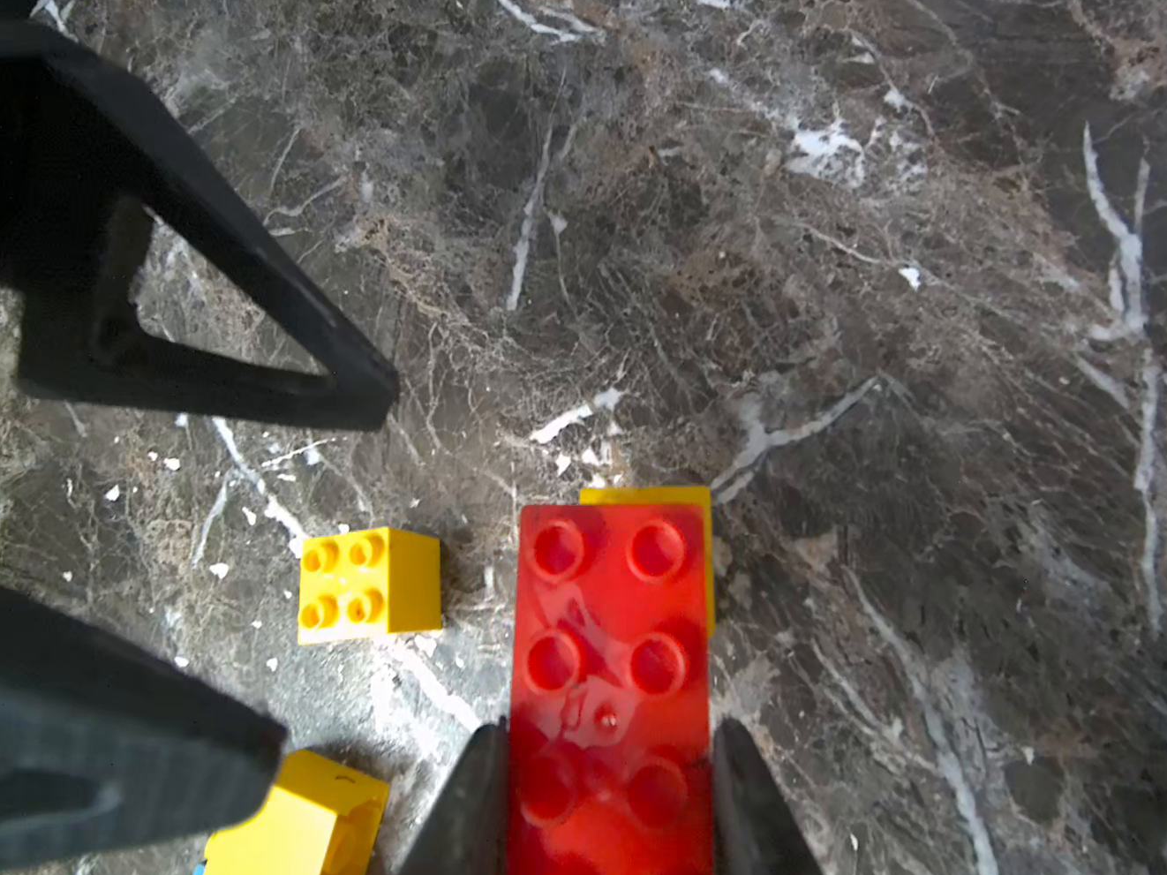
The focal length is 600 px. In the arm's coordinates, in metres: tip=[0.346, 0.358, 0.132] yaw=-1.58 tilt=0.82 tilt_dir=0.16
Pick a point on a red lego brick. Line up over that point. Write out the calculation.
Red lego brick: at (609, 824)
Spot straight below the gripper: (601, 753)
Error right in the picture ≈ 0.002 m
Error up in the picture ≈ -0.008 m
Picture right, in the arm's axes = (cos(yaw), sin(yaw)) = (cos(-1.58), sin(-1.58)) = (-0.009, -1.000)
Picture up, in the arm's axes = (-sin(yaw), cos(yaw)) = (1.000, -0.009)
Move = error right × picture right + error up × picture up = 0.002 × (-0.009, -1.000) + (-0.008) × (1.000, -0.009) = (-0.008, -0.002) m
New position = tip + move = (0.346, 0.358) + (-0.008, -0.002) = (0.338, 0.356) m
Length of the move = √((-0.008)² + (-0.002)²) = 0.008 m
Lined up before the move (within 0.02 m)? 0.008 < 0.02, so yes
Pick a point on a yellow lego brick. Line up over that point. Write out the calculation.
Yellow lego brick: at (368, 573)
Spot straight below the gripper: (601, 753)
Error right in the picture ≈ -0.090 m
Error up in the picture ≈ 0.033 m
Picture right, in the arm's axes = (cos(yaw), sin(yaw)) = (cos(-1.58), sin(-1.58)) = (-0.009, -1.000)
Picture up, in the arm's axes = (-sin(yaw), cos(yaw)) = (1.000, -0.009)
Move = error right × picture right + error up × picture up = -0.090 × (-0.009, -1.000) + 0.033 × (1.000, -0.009) = (0.034, 0.090) m
New position = tip + move = (0.346, 0.358) + (0.034, 0.090) = (0.380, 0.448) m
Length of the move = √(0.034² + 0.090²) = 0.096 m
Lined up before the move (within 0.02 m)? 0.096 ≥ 0.02, so no
